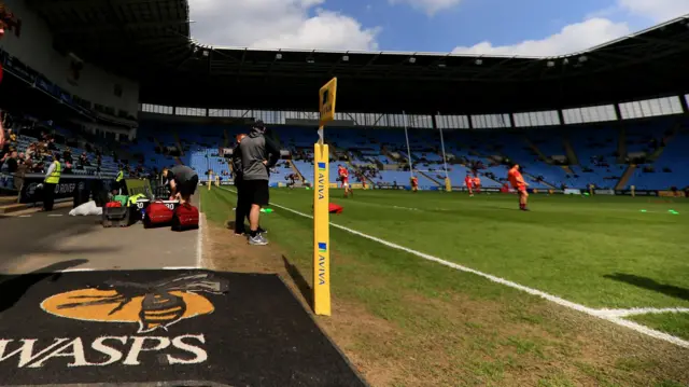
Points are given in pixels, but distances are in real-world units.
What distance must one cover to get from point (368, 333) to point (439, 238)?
14.4 feet

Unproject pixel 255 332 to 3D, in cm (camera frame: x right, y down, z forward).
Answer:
(-59, 92, 239)

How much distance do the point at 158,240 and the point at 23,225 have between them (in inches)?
156

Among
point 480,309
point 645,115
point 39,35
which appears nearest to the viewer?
point 480,309

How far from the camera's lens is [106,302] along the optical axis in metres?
2.86

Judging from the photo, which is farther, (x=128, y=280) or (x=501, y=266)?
(x=501, y=266)

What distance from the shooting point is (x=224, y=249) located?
531 cm

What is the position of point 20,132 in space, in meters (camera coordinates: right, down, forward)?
(-20.67, -3.92, 22.91)

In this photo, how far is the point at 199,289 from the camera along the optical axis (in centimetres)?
326

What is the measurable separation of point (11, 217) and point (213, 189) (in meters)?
24.2

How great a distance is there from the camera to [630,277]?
13.0ft

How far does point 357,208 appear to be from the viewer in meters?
13.2

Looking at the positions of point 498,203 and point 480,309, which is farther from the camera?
point 498,203

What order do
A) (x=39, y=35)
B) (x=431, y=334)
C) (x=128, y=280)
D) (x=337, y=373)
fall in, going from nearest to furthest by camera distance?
(x=337, y=373), (x=431, y=334), (x=128, y=280), (x=39, y=35)

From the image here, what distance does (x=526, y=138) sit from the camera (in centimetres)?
5597

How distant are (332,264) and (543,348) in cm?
265

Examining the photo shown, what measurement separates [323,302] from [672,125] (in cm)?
6177

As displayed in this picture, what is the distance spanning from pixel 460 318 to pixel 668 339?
1.29 m

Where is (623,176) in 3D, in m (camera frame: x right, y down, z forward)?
(34.39, -2.12, 44.12)

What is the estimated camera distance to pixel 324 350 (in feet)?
7.04

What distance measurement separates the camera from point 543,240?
6.51 meters

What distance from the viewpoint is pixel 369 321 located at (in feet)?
8.80

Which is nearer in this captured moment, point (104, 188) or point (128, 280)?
point (128, 280)
